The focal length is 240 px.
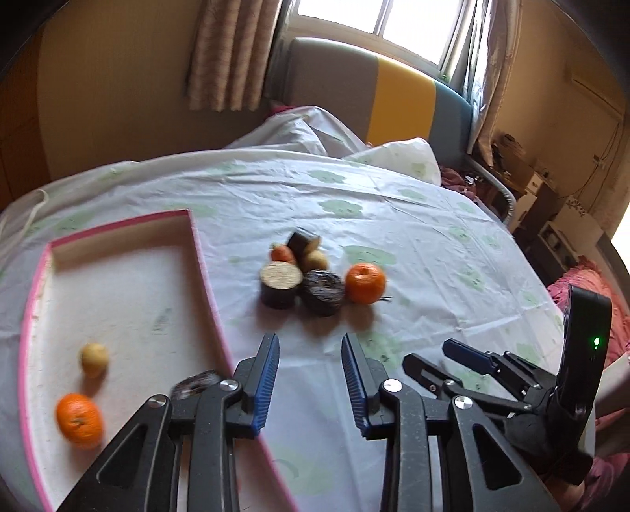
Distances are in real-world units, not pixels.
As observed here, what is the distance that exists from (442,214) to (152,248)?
19.10 inches

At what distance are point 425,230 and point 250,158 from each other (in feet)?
1.05

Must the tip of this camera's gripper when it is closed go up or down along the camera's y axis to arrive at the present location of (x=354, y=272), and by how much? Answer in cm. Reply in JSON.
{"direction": "up", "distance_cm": 3.7}

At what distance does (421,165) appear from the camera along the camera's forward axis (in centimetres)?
61.0

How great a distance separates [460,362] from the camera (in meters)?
0.18

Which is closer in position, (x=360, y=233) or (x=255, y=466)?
(x=255, y=466)

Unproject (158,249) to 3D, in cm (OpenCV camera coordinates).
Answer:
(-15.9, -2.7, 21.7)

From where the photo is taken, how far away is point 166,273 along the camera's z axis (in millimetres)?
202

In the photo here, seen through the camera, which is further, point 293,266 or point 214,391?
point 293,266

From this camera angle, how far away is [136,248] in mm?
209

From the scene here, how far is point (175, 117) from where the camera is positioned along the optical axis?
2.734ft

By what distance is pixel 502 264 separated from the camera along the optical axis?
369 millimetres

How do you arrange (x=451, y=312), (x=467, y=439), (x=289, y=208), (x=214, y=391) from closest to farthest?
(x=467, y=439), (x=214, y=391), (x=451, y=312), (x=289, y=208)

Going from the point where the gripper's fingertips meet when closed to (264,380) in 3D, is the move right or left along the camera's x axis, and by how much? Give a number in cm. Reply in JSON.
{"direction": "left", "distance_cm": 1.7}

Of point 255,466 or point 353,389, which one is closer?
point 353,389

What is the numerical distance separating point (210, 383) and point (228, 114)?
112.2 cm

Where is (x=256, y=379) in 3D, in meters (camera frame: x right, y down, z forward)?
(-0.020, 0.039, 0.083)

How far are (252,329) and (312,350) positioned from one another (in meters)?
0.05

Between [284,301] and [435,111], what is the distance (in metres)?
1.34

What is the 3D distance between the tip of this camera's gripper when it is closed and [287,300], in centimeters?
7.7

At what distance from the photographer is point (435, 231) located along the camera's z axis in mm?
368

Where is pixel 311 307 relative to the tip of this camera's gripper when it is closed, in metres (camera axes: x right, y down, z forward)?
(0.002, -0.007, 0.076)

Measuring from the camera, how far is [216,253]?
0.24 m

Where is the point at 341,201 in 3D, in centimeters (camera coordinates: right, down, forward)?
(4.8, -11.0, 35.2)

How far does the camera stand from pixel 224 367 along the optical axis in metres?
0.16

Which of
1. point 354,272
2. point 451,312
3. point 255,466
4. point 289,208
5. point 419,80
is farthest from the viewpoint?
point 419,80

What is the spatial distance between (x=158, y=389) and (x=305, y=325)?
0.435ft
